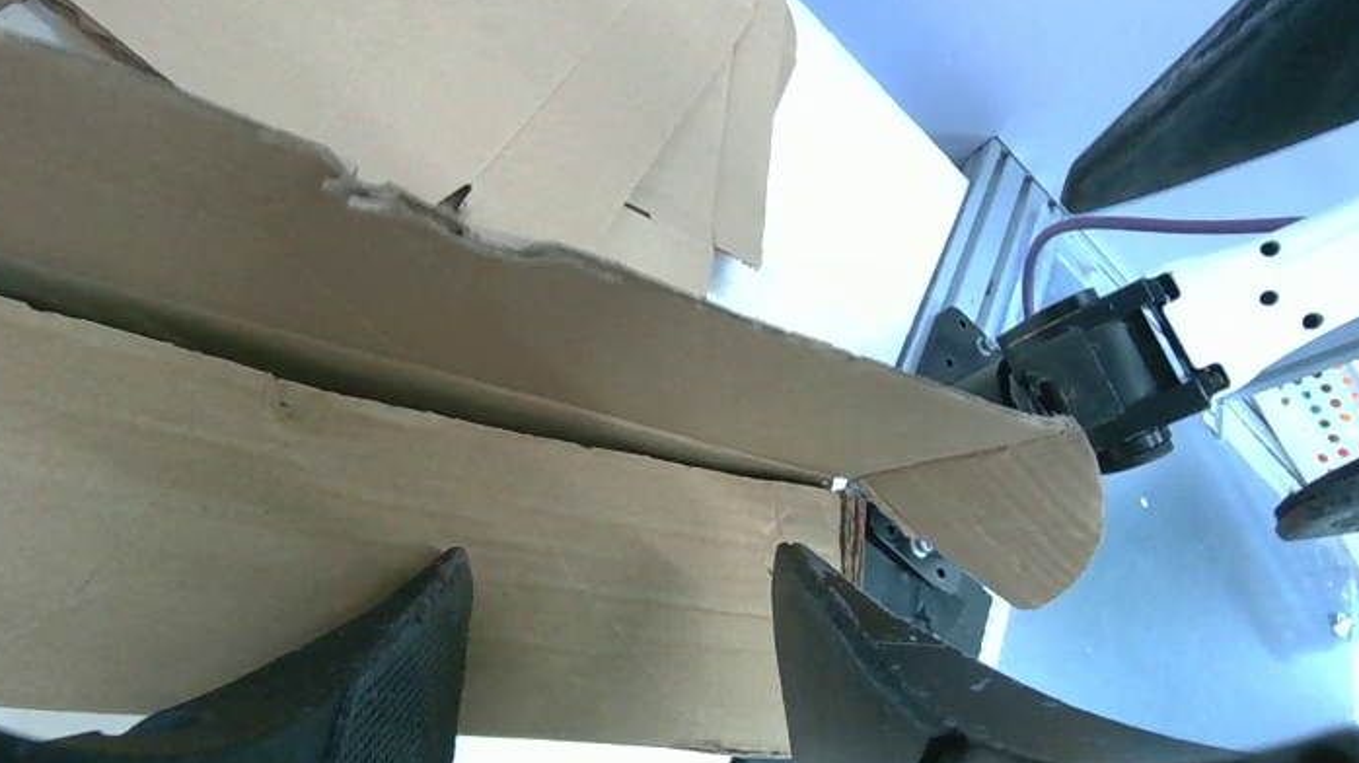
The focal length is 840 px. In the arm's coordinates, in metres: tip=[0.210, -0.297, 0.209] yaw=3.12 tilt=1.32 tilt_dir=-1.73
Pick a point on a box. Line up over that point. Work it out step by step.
Box: pixel (104, 512)
Where the gripper would land: (581, 587)
Error right in the image ≈ -0.081 m
Error up in the image ≈ 0.001 m
Image right, in the arm's axes = (cos(yaw), sin(yaw)) = (cos(3.12), sin(3.12)) = (-1.000, 0.022)
Image up, in the arm's axes = (-sin(yaw), cos(yaw)) = (-0.022, -1.000)
Move = error right × image right + error up × image up = -0.081 × (-1.000, 0.022) + 0.001 × (-0.022, -1.000) = (0.081, -0.003) m
Goal = tip + move = (0.210, -0.297) + (0.081, -0.003) = (0.291, -0.300) m
Length of the move = √(0.081² + (-0.003)²) = 0.081 m
Lined up before moving (within 0.02 m)? 0.081 ≥ 0.02, so no
